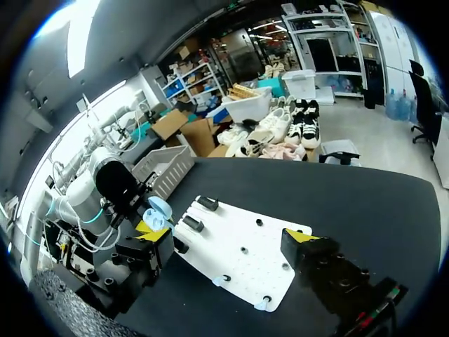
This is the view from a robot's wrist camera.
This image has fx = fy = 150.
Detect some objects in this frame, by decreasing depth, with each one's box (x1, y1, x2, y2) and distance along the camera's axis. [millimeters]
- cardboard box: [190, 84, 204, 95], 3452 mm
- cardboard box: [180, 119, 215, 157], 1657 mm
- cardboard box: [152, 110, 188, 140], 1378 mm
- white plastic bin: [222, 87, 272, 123], 1081 mm
- cardboard box: [208, 145, 228, 157], 1058 mm
- white plastic bin: [282, 70, 316, 99], 968 mm
- white sneaker: [235, 130, 274, 158], 787 mm
- black sneaker: [301, 100, 321, 150], 674 mm
- gray plastic basket: [132, 146, 194, 200], 461 mm
- white perforated board: [175, 201, 312, 312], 249 mm
- light blue plastic piece: [142, 197, 174, 232], 177 mm

